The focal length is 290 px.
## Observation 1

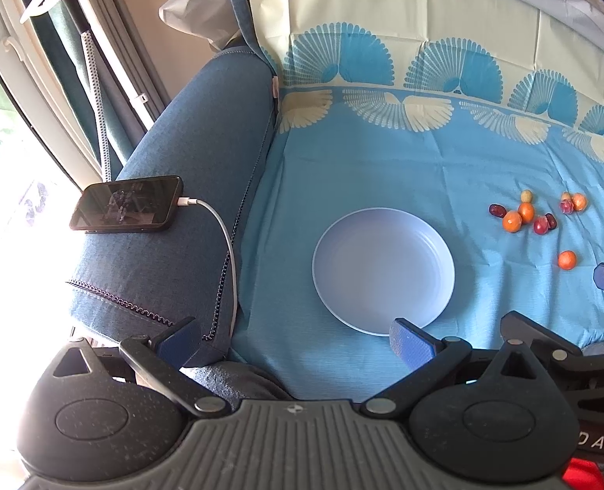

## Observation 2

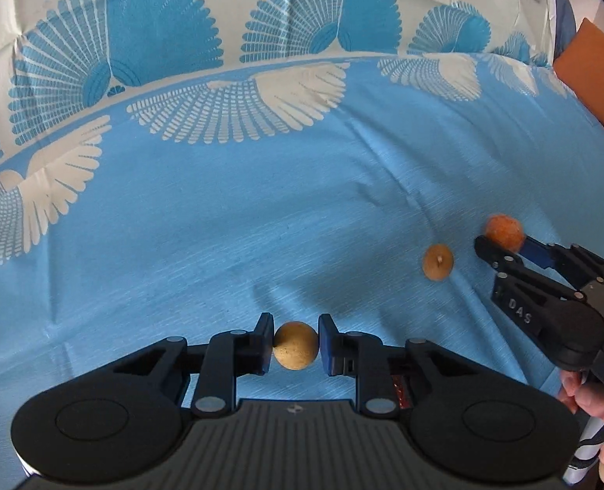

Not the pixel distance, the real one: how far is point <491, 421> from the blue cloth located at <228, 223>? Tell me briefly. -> I'd say 195 millimeters.
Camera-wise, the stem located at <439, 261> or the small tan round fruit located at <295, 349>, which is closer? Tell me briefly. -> I'd say the small tan round fruit.
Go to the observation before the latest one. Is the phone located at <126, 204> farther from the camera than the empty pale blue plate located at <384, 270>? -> no
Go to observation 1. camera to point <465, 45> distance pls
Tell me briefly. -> Roughly 462 millimeters from the viewpoint.
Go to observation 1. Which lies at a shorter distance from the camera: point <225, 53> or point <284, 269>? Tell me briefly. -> It looks like point <284, 269> is nearer.
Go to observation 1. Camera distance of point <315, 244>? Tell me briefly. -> The camera is 412 millimeters from point <315, 244>.
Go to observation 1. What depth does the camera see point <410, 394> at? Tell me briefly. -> Roughly 63 millimeters from the viewpoint.
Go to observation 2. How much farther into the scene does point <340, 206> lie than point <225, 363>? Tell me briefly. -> It's 142 millimeters deeper.
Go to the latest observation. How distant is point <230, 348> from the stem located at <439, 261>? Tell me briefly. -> Roughly 159 millimeters in a straight line.
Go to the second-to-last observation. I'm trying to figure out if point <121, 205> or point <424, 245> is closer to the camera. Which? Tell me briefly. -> That would be point <121, 205>.
